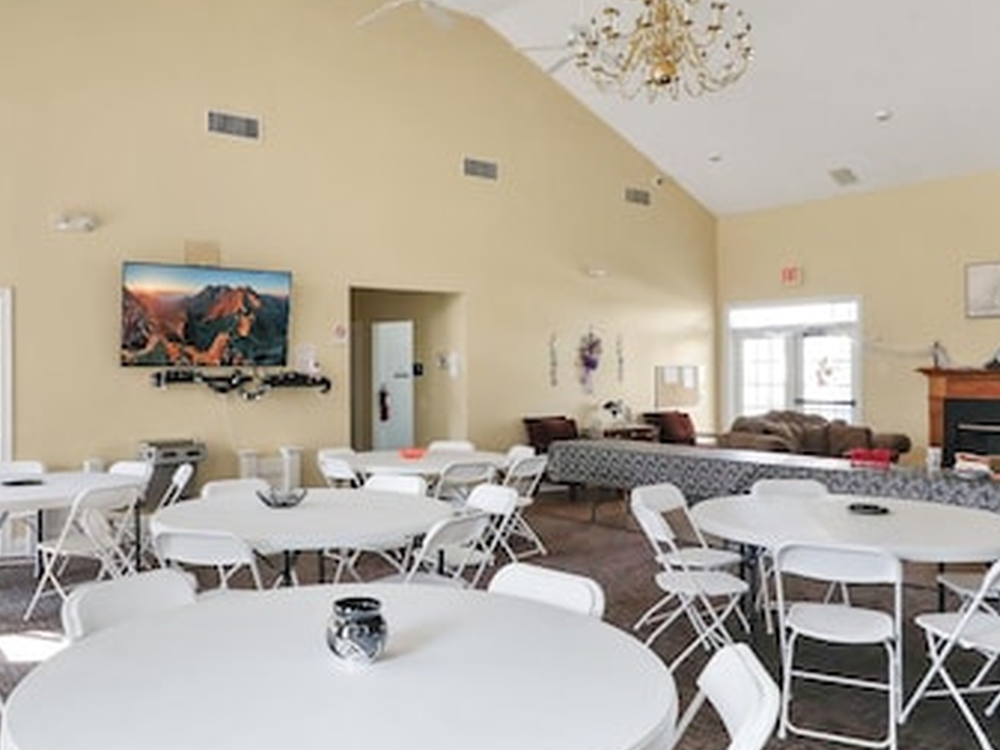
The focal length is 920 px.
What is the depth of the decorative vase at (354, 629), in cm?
196.0
